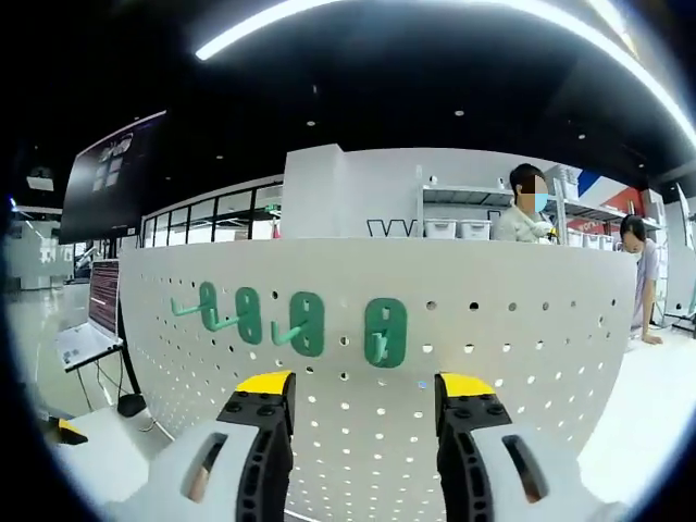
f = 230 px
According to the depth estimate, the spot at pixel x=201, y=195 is 378 cm from the camera.
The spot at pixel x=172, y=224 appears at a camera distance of 410 cm.
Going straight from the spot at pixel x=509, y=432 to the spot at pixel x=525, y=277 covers 10 cm.
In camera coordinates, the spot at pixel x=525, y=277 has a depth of 11 cm.
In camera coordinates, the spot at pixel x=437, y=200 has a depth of 223 cm.
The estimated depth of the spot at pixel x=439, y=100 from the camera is 175 cm.
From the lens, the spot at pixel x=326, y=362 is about 14 cm away.
